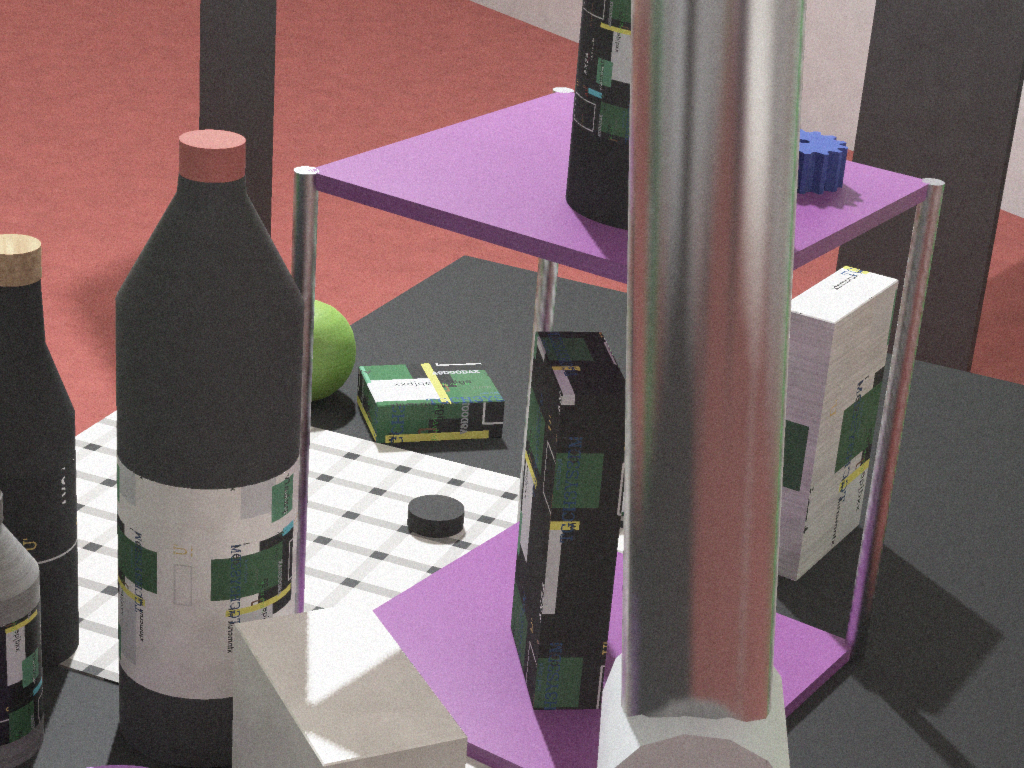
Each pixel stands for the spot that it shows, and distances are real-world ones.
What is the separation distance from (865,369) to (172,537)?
474mm

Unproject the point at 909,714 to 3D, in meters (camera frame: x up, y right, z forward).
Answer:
(-0.181, 0.218, 1.054)

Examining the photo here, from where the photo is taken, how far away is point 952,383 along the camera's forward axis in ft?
4.901

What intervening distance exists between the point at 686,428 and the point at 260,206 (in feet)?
6.520

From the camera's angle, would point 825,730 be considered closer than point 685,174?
No

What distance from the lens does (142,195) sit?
12.991 feet

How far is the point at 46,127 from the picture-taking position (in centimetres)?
434.6

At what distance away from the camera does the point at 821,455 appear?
1.157 meters

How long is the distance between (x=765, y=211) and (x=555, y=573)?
0.417m

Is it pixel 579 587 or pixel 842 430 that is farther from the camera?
pixel 842 430

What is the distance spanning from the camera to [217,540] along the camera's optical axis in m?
0.909

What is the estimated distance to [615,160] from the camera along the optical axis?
87.5 centimetres

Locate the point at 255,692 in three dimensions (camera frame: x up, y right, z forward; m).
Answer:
(-0.141, -0.117, 0.882)

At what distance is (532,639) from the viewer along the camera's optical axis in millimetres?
1015

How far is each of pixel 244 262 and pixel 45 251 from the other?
112.32 inches

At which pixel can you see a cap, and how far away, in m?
(435,516), 1.197 m

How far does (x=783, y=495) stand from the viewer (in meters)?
1.168

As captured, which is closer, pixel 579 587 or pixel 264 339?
pixel 264 339
